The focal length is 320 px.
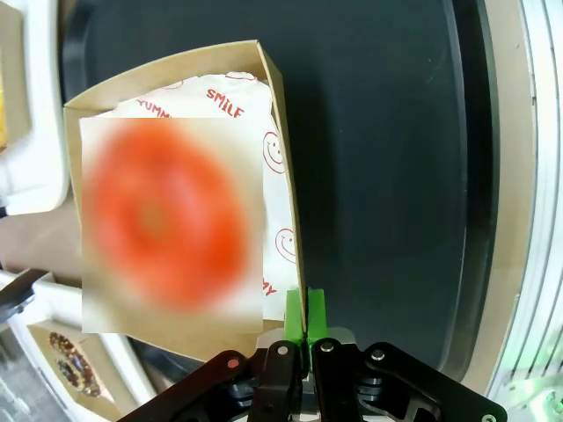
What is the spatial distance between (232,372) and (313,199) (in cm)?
10.5

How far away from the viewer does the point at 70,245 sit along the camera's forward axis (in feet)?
0.817

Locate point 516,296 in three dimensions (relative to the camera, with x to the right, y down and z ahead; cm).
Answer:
(14.4, 5.0, 15.3)

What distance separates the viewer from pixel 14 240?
0.938 feet

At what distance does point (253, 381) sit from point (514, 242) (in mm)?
152

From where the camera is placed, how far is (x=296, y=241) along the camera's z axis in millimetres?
128

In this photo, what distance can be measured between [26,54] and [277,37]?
0.239 metres

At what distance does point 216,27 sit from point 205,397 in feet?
0.575

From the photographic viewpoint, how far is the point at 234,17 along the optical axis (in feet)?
0.493

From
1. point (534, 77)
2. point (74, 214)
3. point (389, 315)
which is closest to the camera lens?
point (534, 77)

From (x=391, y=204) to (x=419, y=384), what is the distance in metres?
0.100

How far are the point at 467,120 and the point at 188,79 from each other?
0.448 feet

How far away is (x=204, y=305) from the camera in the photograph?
0.150 metres

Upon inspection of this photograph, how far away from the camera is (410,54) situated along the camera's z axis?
13.4 cm

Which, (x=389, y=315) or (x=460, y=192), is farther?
(x=389, y=315)

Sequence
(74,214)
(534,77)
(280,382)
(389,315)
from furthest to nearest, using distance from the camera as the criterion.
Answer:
1. (74,214)
2. (389,315)
3. (534,77)
4. (280,382)

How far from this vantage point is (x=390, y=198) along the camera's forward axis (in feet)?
0.523

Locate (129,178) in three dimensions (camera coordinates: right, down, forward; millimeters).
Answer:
(-75, -18, 145)

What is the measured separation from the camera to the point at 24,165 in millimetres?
218

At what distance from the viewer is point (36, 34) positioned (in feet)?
0.600

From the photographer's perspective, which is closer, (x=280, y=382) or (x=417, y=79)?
(x=280, y=382)

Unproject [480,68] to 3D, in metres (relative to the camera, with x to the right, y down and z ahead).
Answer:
(0.097, -0.072, 0.123)

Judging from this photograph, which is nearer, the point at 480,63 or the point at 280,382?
the point at 280,382
